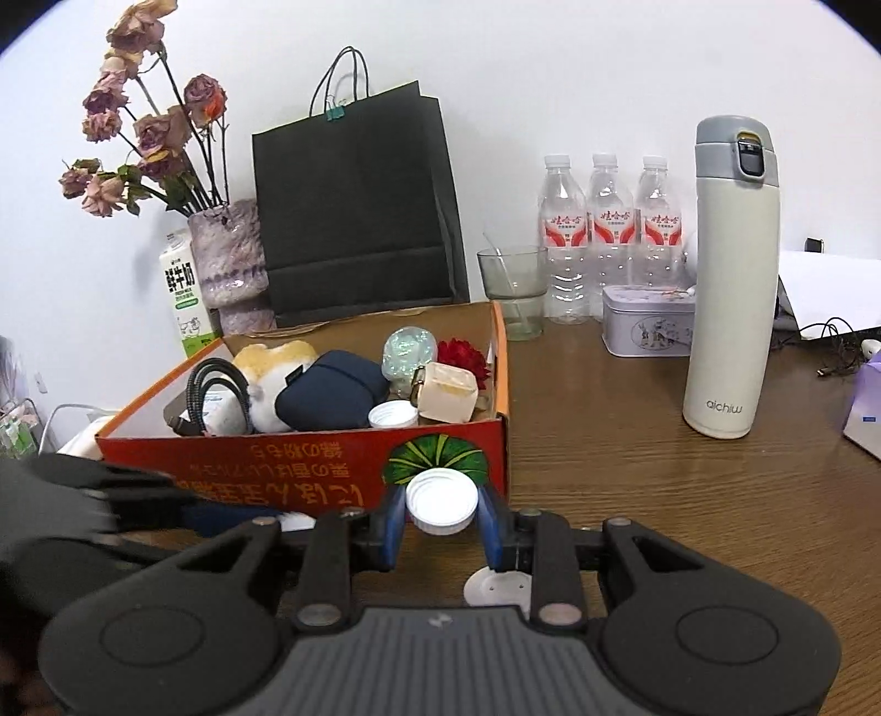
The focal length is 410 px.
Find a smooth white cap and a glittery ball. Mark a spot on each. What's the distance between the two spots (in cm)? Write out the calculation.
Smooth white cap: pixel (442, 500), depth ≈ 13.1 cm
Glittery ball: pixel (408, 350), depth ≈ 35.6 cm
Difference across the image ≈ 8.0 cm
Depth difference = 35.6 - 13.1 = 22.5 cm
Distance = sqrt(difference across the image^2 + depth difference^2) = sqrt(8.0^2 + 22.5^2) = 23.9 cm
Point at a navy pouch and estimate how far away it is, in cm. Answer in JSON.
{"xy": [331, 397], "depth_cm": 30.7}
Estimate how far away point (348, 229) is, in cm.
45.5
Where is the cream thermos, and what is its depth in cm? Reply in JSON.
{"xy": [730, 276], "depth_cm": 21.0}
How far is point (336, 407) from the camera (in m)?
0.300
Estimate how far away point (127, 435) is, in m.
0.277
